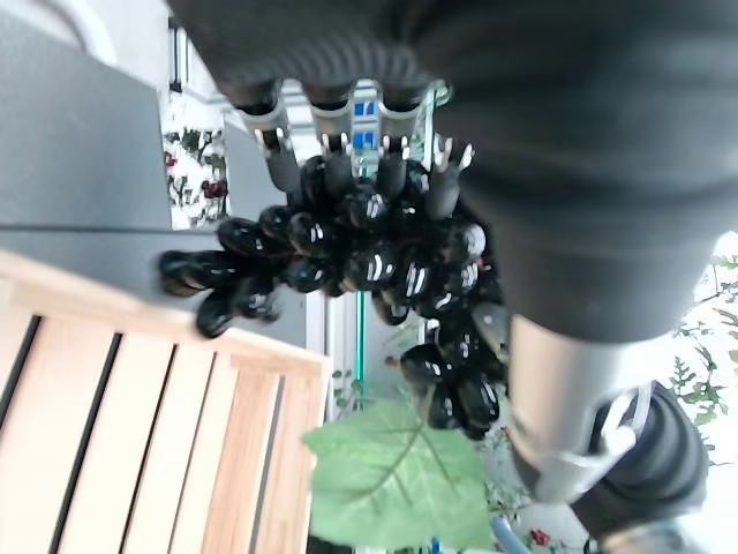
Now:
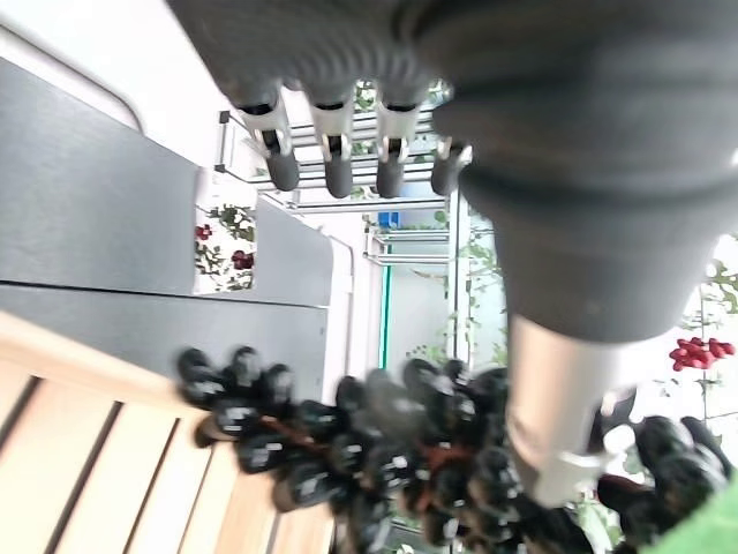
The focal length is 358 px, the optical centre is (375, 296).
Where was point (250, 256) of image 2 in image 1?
[221, 186]
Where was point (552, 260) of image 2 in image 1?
on the gripper
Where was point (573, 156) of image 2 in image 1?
on the gripper
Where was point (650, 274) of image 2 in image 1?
on the gripper
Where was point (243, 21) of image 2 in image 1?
on the gripper
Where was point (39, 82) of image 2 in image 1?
out of view
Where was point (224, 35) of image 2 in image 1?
on the gripper
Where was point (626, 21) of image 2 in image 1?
on the gripper
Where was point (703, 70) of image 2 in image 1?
on the gripper
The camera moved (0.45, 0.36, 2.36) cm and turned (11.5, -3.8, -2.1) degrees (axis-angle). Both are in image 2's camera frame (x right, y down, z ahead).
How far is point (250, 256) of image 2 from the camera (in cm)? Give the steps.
In image 1: (221, 186)
Lens distortion: small
With the camera's turn undone = (221, 186) rotated by (-11.5, 3.8, 2.1) degrees = (257, 258)
Parallax in x = 257 - 250 = 7 px, too small to triangulate
Depth ~ 50.1 cm
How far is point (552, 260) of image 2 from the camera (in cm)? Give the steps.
In image 1: it moves with the camera, so can't triangulate
Depth ~ 6.0 cm
